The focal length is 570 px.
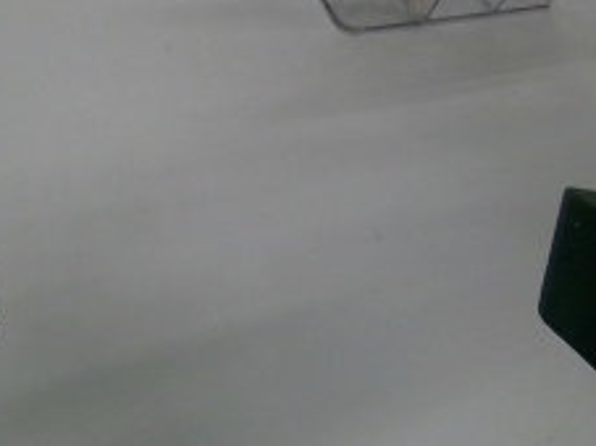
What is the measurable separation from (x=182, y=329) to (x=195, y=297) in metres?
0.011

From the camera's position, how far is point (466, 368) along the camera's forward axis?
0.631 feet

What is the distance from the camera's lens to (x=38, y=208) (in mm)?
170

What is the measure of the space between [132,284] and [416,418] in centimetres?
9.5

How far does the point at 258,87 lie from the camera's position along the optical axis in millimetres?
218

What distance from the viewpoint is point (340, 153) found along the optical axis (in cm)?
21.6

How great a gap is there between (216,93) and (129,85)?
0.032m

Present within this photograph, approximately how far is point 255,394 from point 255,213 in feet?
0.195

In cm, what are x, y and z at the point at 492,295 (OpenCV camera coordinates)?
(6.7, 2.5, 20.9)

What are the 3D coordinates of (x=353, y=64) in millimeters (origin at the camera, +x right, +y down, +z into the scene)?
(22, -66, 239)

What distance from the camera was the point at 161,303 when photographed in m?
0.170

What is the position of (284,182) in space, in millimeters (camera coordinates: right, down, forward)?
(-5, -14, 203)

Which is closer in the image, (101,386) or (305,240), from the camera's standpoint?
(101,386)

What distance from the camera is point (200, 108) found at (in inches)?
8.09

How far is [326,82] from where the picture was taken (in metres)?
0.230

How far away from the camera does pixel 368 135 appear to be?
22.4 cm

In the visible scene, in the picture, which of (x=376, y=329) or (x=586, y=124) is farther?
(x=586, y=124)

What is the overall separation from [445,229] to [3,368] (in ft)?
0.504

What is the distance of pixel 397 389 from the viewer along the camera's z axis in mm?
182

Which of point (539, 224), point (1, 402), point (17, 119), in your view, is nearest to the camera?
point (1, 402)

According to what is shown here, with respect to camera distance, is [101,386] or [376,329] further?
[376,329]

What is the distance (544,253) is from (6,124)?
0.651ft

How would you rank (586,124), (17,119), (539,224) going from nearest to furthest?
(17,119) → (539,224) → (586,124)
